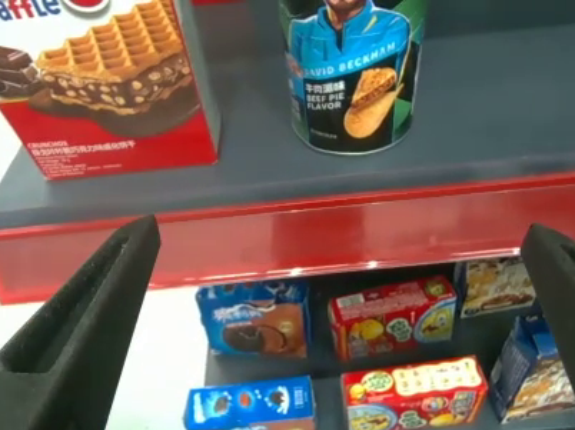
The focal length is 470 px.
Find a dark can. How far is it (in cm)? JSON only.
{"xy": [352, 37], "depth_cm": 19.9}
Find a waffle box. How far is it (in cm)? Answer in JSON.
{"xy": [95, 83], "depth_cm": 21.1}
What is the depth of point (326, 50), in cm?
20.4
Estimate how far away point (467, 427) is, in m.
0.523
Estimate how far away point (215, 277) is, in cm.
24.9
